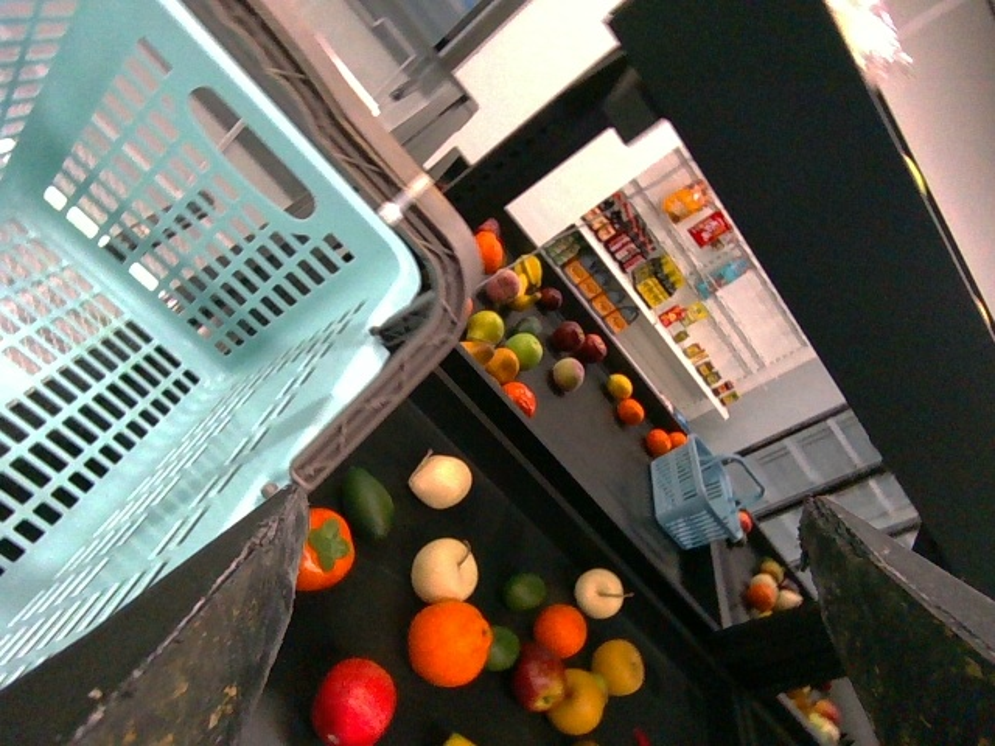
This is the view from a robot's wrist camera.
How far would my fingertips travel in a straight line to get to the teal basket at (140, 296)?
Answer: 17 in.
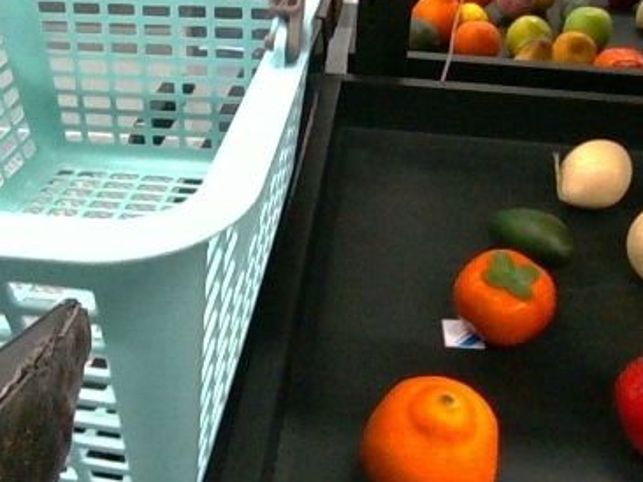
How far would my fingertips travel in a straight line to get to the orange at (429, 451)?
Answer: 15 in.
